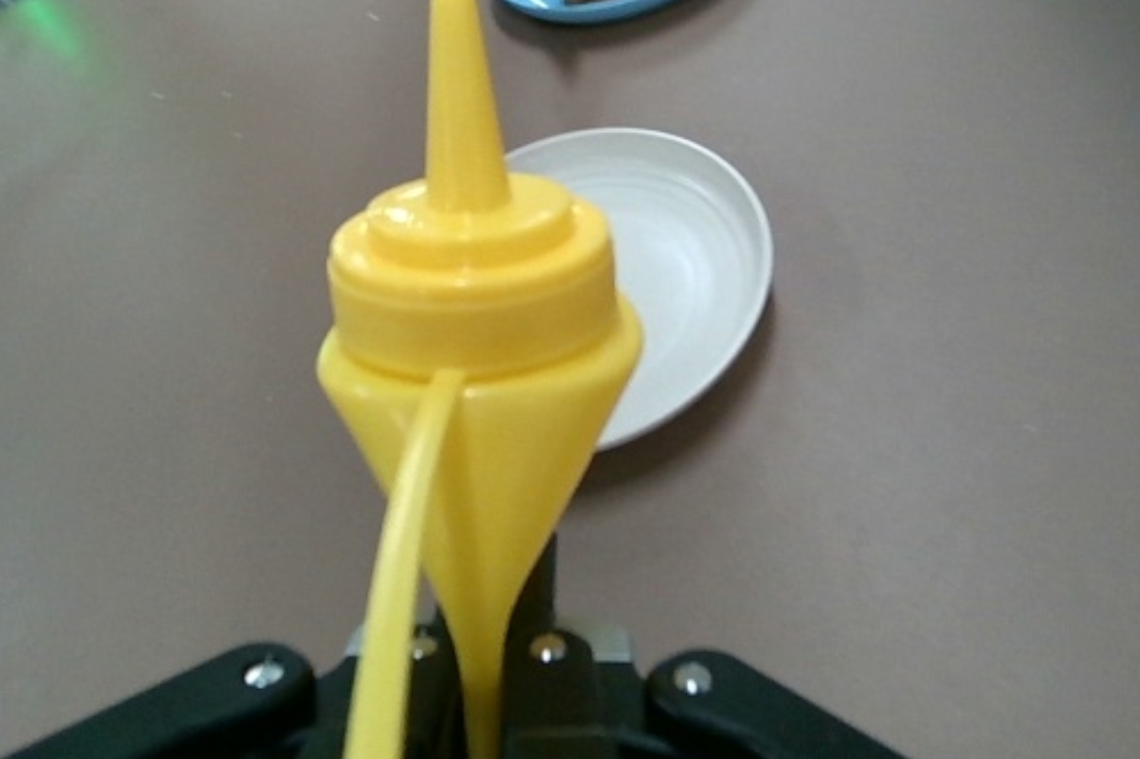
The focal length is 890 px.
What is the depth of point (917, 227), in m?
0.419
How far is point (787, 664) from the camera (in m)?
0.316
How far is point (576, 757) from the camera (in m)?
0.090
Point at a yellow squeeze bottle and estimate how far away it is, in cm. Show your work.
Position in the image: (480, 350)
Endpoints: (327, 390), (620, 390)
Apparent span = 620 − 327 = 293 px
True span ≈ 3.8 cm
Depth = focal length × true span / apparent span = 890 × 3.8 / 293 = 11.5 cm
